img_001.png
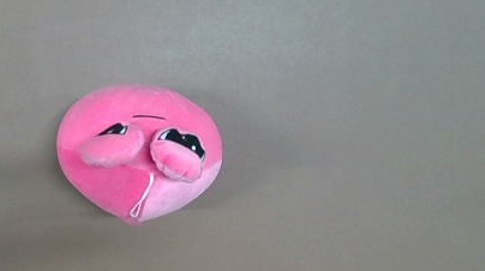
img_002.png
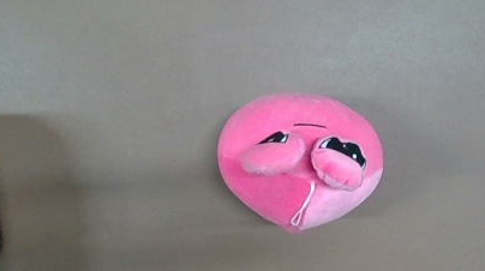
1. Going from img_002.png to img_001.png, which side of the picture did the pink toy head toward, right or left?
left
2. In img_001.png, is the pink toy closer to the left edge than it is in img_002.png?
yes
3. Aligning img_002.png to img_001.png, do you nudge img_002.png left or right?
left
